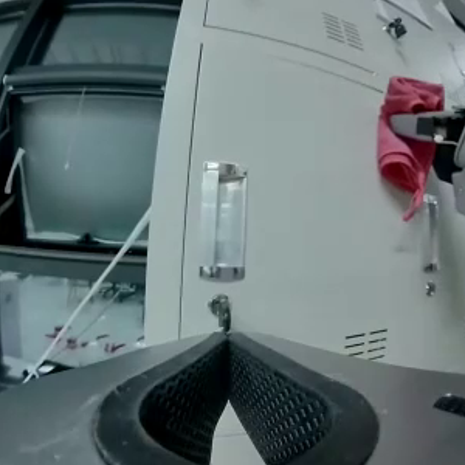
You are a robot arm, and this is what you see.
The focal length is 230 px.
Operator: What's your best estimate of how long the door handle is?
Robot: 4.2 inches
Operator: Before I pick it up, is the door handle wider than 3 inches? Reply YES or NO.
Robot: NO
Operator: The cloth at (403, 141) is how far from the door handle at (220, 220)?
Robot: 9.4 inches
